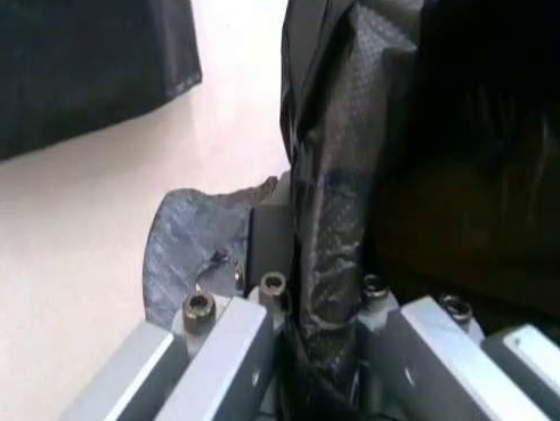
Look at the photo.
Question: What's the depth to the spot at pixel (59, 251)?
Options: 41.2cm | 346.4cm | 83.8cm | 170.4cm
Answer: 41.2cm

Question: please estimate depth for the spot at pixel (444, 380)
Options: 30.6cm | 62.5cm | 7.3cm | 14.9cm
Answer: 7.3cm

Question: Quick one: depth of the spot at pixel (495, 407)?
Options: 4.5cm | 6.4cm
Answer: 6.4cm

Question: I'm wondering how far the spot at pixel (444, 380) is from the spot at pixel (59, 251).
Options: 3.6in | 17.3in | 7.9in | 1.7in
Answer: 17.3in

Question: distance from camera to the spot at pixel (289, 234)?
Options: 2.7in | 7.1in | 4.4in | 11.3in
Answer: 4.4in

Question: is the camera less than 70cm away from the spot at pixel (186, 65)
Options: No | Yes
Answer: Yes

